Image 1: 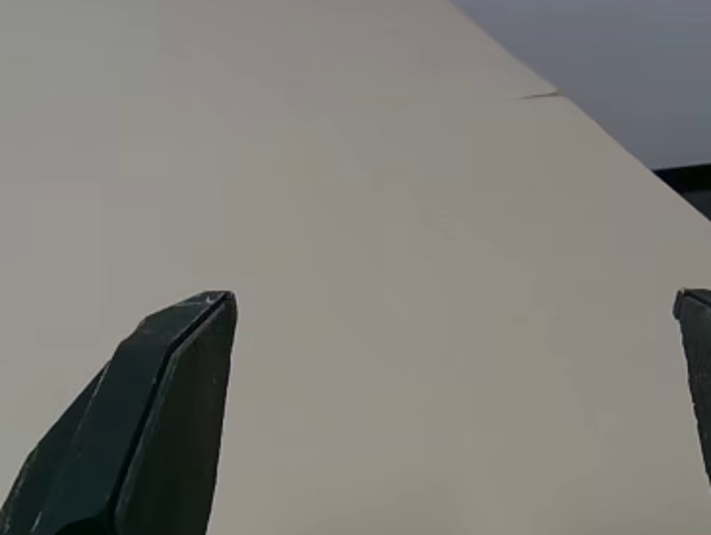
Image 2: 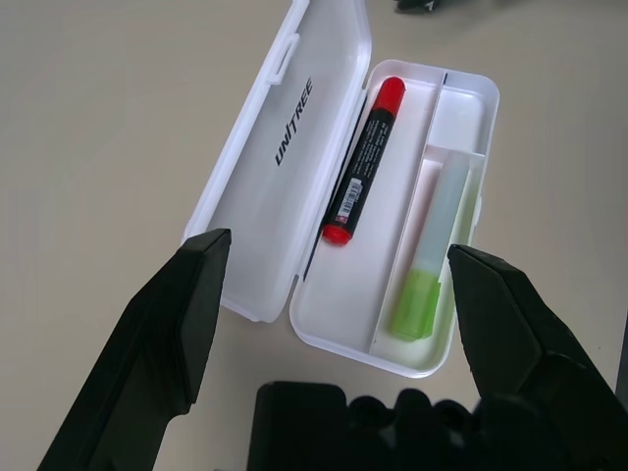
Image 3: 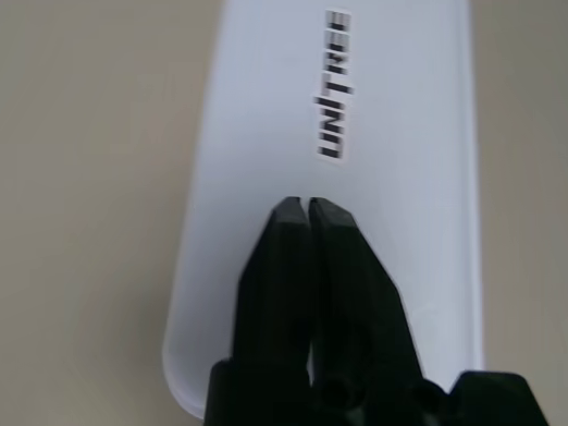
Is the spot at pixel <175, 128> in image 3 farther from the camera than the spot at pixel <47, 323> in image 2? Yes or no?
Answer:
No
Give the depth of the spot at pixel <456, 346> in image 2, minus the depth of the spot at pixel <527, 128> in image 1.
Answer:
-8 in
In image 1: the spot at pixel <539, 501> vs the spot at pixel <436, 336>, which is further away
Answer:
The spot at pixel <436, 336>
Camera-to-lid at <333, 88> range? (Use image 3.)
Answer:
About 6 in
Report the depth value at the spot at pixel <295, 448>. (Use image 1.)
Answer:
About 9 in
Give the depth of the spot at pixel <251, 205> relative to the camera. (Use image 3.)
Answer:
About 6 in
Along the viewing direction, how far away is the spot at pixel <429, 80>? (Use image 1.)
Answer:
About 18 in
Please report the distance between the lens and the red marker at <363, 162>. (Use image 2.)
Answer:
About 9 in
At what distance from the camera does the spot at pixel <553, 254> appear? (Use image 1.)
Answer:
About 12 in
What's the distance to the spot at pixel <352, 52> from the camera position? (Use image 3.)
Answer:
About 6 in
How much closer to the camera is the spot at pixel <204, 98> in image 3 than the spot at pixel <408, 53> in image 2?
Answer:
5 in
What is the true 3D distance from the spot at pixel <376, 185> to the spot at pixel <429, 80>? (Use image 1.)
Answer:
About 5 in
